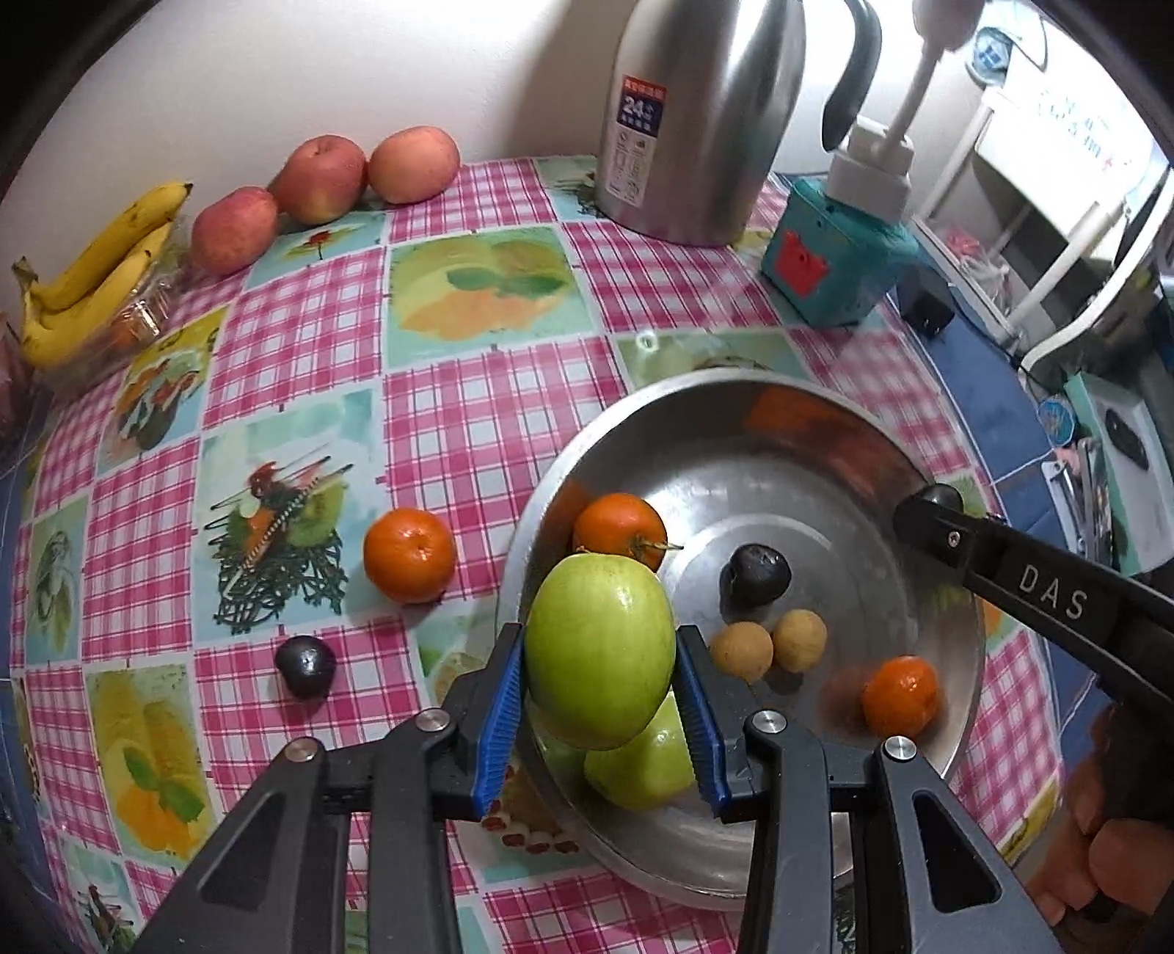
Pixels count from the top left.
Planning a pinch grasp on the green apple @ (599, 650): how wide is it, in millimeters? I'd estimate 36mm.
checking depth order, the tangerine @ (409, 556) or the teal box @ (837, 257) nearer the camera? The nearer one is the tangerine.
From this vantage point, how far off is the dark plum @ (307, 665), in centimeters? The depth is 14.0cm.
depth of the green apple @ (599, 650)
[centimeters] 9.7cm or so.
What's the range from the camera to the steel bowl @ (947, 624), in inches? It's about 7.0in away.
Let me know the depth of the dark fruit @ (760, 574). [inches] I'd estimate 6.8in.
